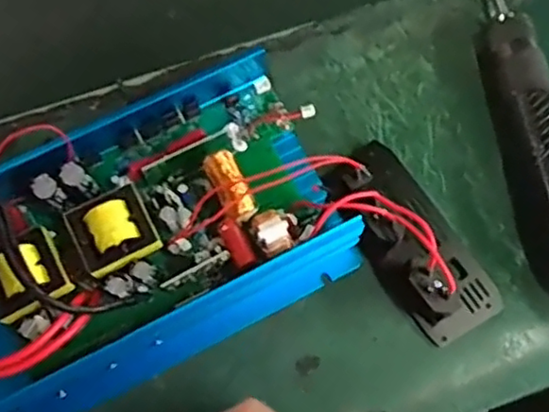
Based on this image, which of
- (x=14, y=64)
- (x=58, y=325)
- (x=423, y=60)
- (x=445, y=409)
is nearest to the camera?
(x=58, y=325)

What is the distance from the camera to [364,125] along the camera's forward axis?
0.466m

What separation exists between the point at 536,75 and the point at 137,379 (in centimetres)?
33.7

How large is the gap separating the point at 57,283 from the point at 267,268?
0.127 metres

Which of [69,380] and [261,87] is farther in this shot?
[261,87]

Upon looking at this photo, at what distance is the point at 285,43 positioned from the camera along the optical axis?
48.4 centimetres

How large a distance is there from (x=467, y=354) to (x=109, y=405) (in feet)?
0.774

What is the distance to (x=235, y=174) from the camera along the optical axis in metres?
0.390

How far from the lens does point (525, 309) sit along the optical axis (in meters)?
0.419

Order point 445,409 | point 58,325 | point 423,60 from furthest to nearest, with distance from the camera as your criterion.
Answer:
point 423,60 → point 445,409 → point 58,325

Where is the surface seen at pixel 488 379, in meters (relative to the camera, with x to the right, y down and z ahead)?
(0.143, 0.116, 0.414)

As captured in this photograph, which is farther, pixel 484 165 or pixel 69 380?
pixel 484 165

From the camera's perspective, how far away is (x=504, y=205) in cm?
44.3

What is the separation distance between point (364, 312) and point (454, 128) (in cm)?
15.2

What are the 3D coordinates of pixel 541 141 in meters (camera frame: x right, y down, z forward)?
(0.181, -0.044, 0.426)

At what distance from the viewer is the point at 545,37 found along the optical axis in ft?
1.596

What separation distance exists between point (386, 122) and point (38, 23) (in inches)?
24.38

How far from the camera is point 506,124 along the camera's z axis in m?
0.445

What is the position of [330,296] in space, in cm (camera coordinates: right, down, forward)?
(3.8, 6.1, 42.4)

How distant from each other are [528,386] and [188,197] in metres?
0.261

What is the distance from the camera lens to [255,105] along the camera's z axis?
0.451 metres

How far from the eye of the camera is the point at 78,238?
1.274 ft

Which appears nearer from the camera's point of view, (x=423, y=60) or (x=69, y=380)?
(x=69, y=380)
